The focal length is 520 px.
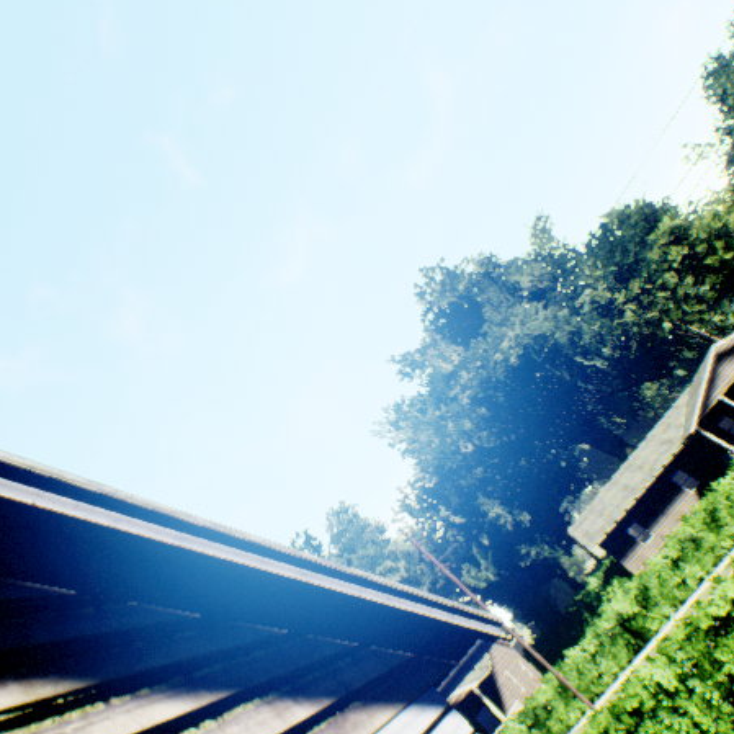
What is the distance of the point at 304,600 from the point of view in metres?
3.70

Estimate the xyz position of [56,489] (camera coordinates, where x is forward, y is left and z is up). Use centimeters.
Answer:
(233, 150, -59)

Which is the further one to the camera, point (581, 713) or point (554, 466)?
point (554, 466)

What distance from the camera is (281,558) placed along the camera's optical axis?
3383mm

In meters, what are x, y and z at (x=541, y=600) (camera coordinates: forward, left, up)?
(56.05, -18.14, -24.90)

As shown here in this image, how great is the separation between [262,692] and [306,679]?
1.64 feet

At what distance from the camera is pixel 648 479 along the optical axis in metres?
40.3

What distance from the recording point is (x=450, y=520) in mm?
57395

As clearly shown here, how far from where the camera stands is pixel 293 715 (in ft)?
9.69

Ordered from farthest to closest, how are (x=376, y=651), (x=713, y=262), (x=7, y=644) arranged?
(x=713, y=262) > (x=376, y=651) > (x=7, y=644)

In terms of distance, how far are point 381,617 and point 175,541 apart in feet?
7.60

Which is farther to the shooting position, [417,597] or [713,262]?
[713,262]

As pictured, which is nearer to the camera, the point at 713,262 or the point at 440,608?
the point at 440,608

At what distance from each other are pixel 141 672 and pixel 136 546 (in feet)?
2.03

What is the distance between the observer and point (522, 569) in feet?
184

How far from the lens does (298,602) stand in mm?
3666

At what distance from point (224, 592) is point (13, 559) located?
130 centimetres

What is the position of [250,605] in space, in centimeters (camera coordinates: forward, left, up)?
(341, 80, -164)

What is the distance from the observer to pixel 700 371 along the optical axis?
39625 millimetres

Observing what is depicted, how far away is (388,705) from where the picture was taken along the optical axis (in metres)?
3.78

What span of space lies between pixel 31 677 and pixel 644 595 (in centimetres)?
3018

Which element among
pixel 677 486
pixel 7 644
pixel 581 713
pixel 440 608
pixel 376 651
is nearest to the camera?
pixel 7 644

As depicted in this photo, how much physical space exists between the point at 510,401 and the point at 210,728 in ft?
191
